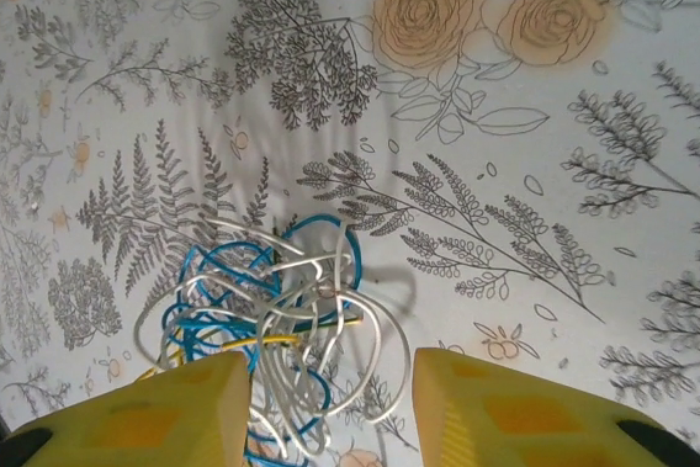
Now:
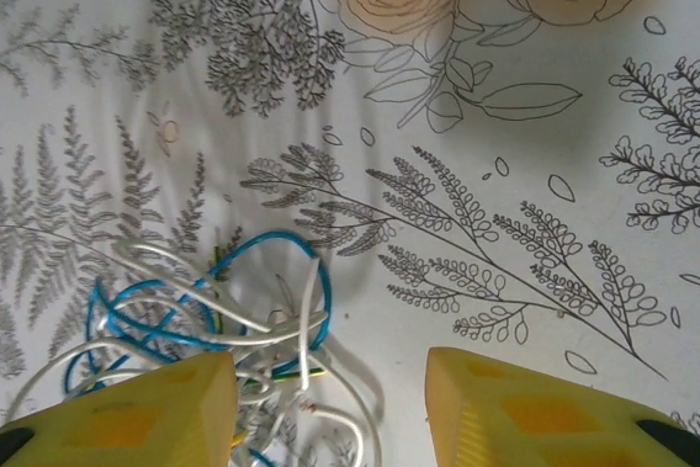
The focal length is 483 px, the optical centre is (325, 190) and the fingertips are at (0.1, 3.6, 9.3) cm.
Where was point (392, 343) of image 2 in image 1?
[410, 300]
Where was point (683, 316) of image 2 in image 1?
[616, 277]
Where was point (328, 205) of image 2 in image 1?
[363, 197]
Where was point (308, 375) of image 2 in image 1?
[345, 323]
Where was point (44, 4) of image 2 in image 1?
[140, 38]
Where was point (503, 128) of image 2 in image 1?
[493, 141]
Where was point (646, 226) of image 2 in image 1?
[592, 212]
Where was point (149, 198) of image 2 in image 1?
[224, 193]
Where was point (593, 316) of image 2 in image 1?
[555, 278]
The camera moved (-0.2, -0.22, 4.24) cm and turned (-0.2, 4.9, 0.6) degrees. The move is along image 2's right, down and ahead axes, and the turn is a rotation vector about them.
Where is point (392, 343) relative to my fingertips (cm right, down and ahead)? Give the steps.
Same point in image 1: (410, 300)
Lens distortion: small
Without the rotation = (410, 300) rotated by (0.2, -4.9, -0.6) degrees = (369, 296)
Disparity in y = 296 - 343 = -47 px
Pixels from centre = 296 - 190 = 106 px
Depth = (focal length * move down - pixels from centre * move ahead) / disparity = (483 * (-0.22) - 106 * 4.24) / (-47) = (-106.26 - 449.44) / (-47) = -555.7 / (-47) = 11.8 cm
Right of the camera = (x - centre x) * depth / focal length = (392 - 325) * 11.8 / 483 = 1.6 cm
Down from the camera = (y - centre y) * depth / focal length = (343 - 190) * 11.8 / 483 = 3.7 cm
Offset = (right, down, depth) - fingertips = (1.6, 3.7, 11.8) - (0.1, 3.6, 9.3) = (1.5, 0.1, 2.5) cm
Between the fingers? no
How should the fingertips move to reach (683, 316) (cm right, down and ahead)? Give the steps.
Same point in image 1: (616, 277)
Lens distortion: small
Without the rotation = (616, 277) rotated by (0.2, -4.9, -0.6) degrees = (563, 269)
Disparity in x = 563 - 683 = -120 px
Pixels from centre = 563 - 325 = 238 px
Depth = (focal length * move right - pixels from centre * move ahead) / disparity = (483 * (-0.2) - 238 * 4.24) / (-120) = (-96.6 - 1009.12) / (-120) = -1105.72 / (-120) = 9.2 cm
Right of the camera = (x - centre x) * depth / focal length = (683 - 325) * 9.2 / 483 = 6.8 cm
Down from the camera = (y - centre y) * depth / focal length = (316 - 190) * 9.2 / 483 = 2.4 cm
Offset = (right, down, depth) - fingertips = (6.8, 2.4, 9.2) - (0.1, 3.6, 9.3) = (6.7, -1.2, -0.1) cm
Between the fingers? no
